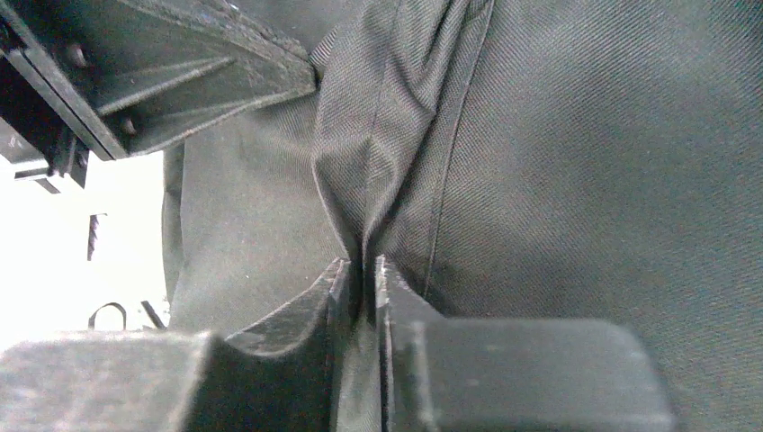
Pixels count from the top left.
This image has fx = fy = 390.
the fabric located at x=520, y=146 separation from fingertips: 7 cm.
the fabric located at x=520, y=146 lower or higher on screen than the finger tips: Higher.
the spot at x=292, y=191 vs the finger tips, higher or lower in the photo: Higher.
